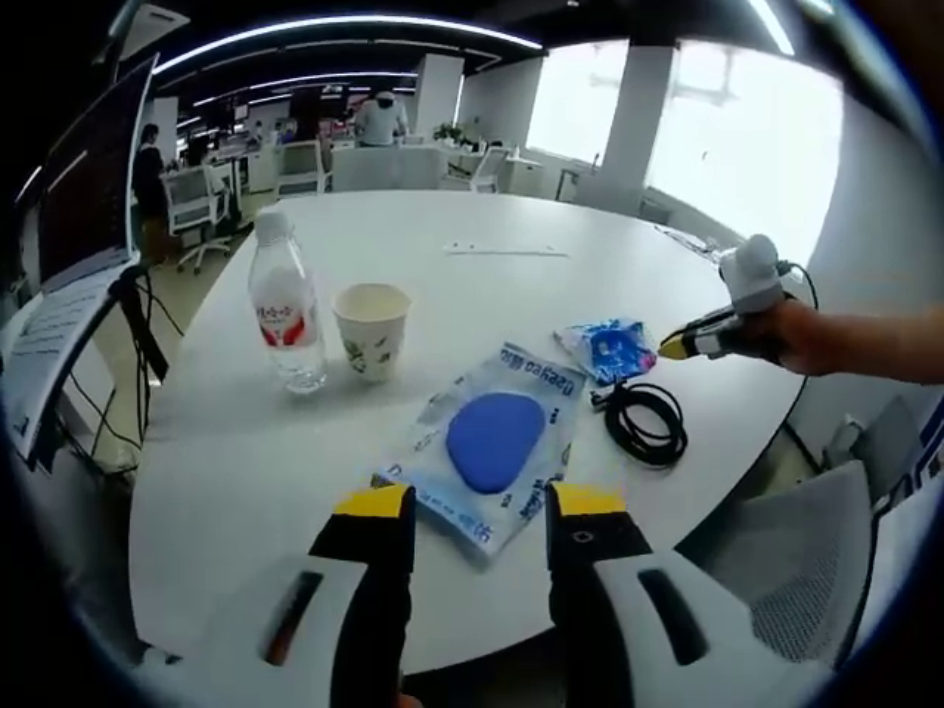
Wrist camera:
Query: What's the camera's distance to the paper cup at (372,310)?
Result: 28.8 cm.
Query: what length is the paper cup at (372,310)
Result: 8.8 cm.
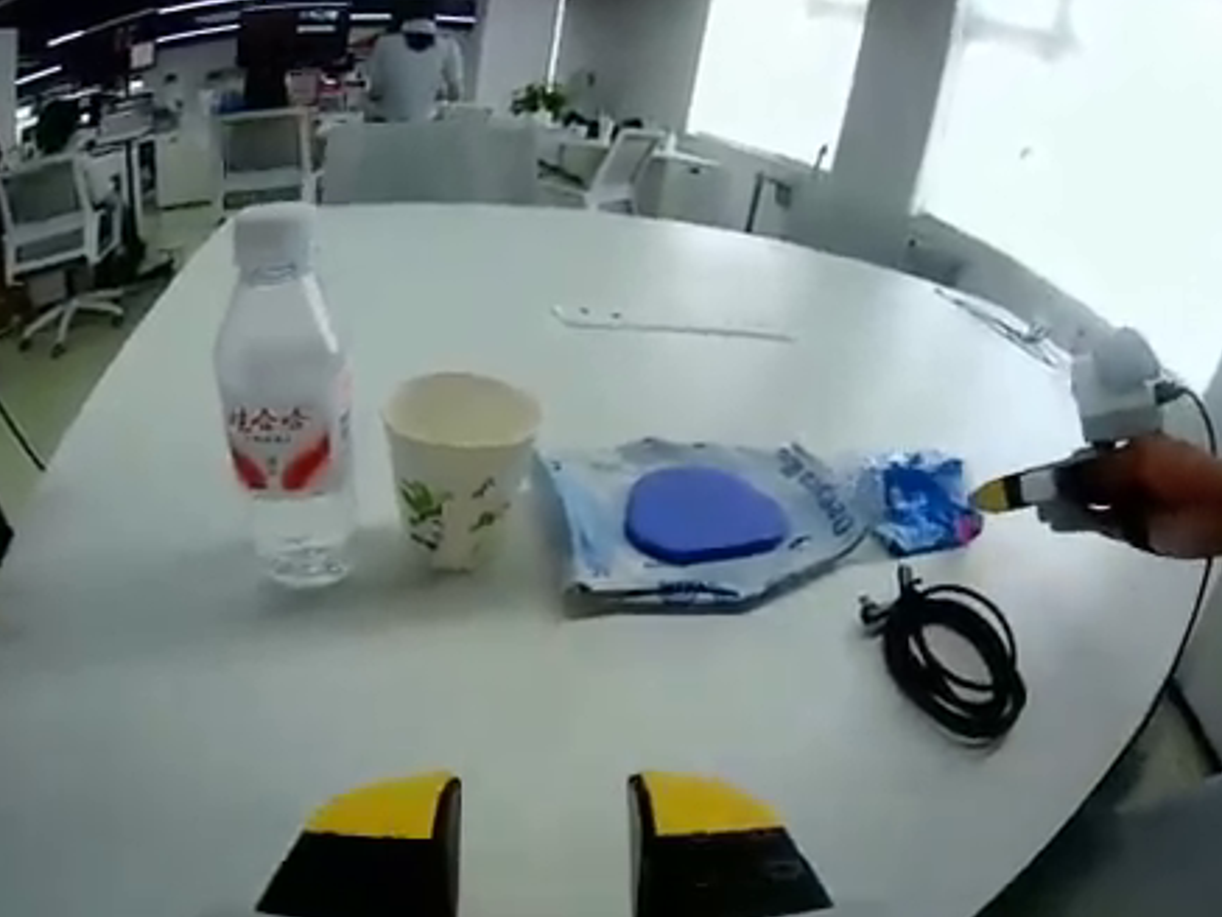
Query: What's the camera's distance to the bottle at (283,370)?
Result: 19.8 cm.
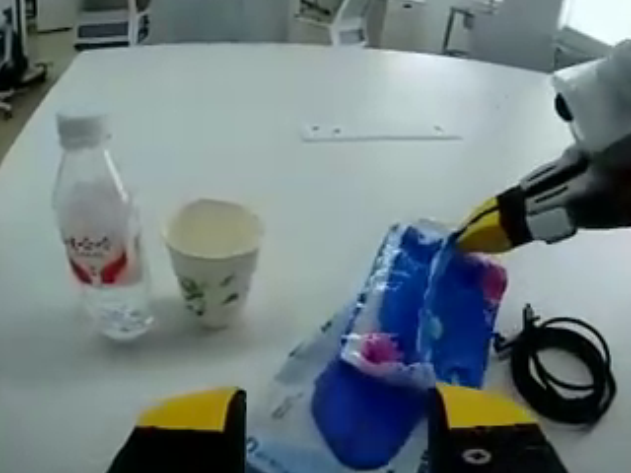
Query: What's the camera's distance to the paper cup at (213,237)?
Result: 30.2 cm.
